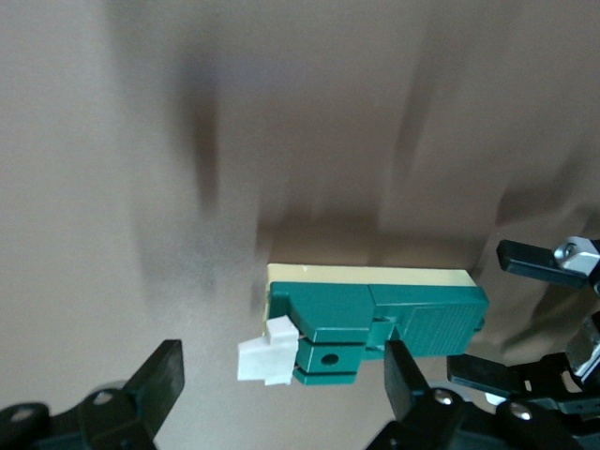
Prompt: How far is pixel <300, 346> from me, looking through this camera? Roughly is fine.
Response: 17 cm

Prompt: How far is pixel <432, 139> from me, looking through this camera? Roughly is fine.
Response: 17 cm

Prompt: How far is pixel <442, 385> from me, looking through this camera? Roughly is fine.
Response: 27 cm

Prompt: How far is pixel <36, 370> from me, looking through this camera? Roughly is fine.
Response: 22 cm

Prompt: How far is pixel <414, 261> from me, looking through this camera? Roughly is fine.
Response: 21 cm

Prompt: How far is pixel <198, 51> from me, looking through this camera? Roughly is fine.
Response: 14 cm

